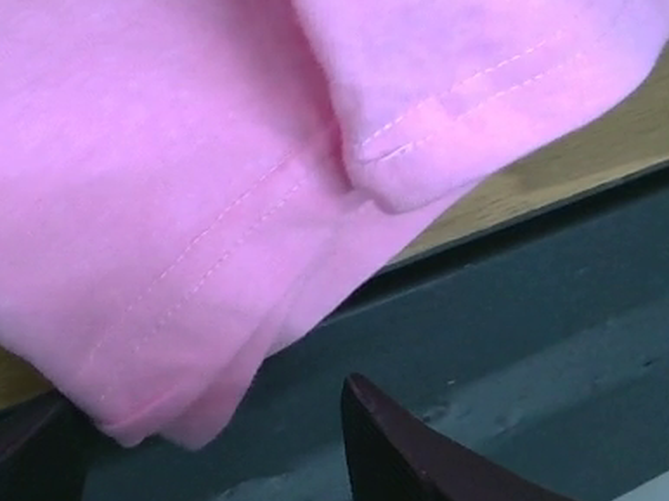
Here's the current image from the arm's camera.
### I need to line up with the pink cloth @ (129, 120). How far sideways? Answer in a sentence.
Relative to the jaws, the side-to-side position of the pink cloth @ (129, 120) is 1.3 cm to the left.

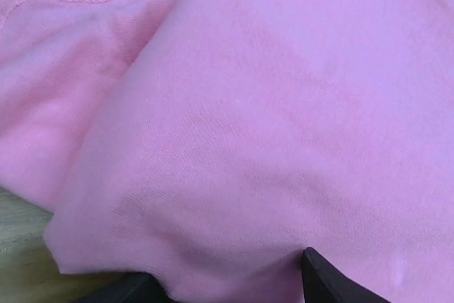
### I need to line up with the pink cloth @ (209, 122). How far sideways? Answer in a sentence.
Relative to the jaws, the side-to-side position of the pink cloth @ (209, 122) is 0.9 cm to the left.

